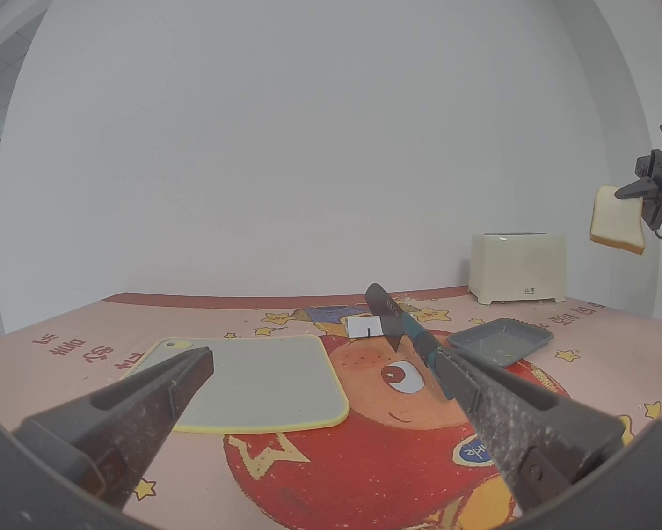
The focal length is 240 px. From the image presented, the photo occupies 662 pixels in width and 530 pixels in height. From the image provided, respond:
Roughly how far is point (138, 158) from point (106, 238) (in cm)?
26.1

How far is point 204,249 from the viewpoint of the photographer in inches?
23.50

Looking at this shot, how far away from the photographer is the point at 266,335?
40.1 cm

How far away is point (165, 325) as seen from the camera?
40.2 centimetres

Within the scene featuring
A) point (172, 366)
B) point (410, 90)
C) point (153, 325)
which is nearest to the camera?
point (172, 366)

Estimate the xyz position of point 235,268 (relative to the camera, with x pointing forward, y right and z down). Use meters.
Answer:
(0.613, -0.251, 0.013)

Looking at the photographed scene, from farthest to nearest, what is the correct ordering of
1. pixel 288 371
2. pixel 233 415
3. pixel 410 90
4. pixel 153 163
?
pixel 410 90, pixel 153 163, pixel 288 371, pixel 233 415

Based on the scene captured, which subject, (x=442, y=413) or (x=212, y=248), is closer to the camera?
(x=442, y=413)

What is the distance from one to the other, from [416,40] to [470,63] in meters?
0.215

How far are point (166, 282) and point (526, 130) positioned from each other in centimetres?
129.2

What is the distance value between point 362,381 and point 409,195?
0.523 m

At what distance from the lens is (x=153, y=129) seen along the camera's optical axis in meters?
0.529

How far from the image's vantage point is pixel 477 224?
0.681 meters

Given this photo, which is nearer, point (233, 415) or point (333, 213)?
point (233, 415)

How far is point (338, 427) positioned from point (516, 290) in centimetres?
51.1

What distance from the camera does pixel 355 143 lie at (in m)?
0.606

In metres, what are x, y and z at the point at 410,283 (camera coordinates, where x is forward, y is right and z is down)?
(0.676, 0.224, 0.056)

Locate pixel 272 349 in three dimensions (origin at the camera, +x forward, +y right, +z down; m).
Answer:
(0.346, -0.085, 0.125)

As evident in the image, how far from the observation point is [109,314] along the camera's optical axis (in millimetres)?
402

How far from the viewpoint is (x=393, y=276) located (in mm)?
667

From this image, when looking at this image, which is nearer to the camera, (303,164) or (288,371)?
(288,371)

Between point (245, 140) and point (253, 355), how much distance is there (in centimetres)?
53.6

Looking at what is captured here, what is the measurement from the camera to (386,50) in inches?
22.63
